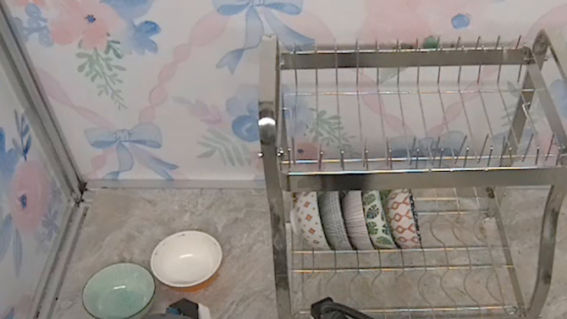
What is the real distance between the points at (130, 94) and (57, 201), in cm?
27.8
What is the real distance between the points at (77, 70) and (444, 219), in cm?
69.6
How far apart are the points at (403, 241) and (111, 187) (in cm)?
59.5
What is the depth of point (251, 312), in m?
1.051
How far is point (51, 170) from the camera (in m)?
1.199
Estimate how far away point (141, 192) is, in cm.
122.1
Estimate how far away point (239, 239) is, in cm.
114.6
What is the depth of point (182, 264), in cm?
106.9
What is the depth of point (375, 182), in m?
1.016
